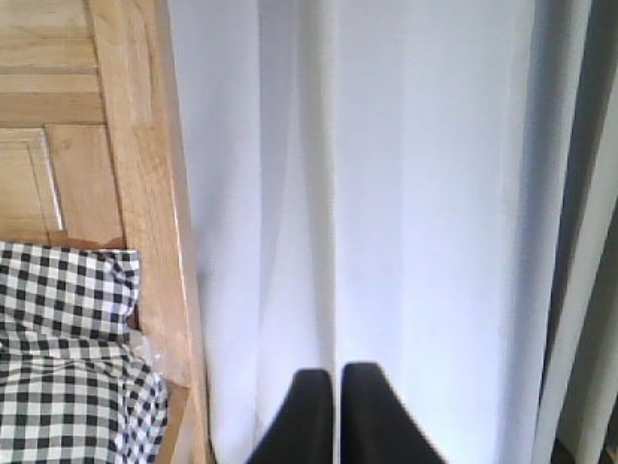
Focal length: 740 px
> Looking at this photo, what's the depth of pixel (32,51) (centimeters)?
73.9 cm
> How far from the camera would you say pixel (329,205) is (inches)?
33.8 in
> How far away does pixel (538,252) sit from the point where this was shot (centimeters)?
103.6 cm
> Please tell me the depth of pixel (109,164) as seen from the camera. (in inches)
31.3 in
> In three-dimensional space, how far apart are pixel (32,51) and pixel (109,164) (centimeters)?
13.4 cm
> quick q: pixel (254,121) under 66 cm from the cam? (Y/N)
N
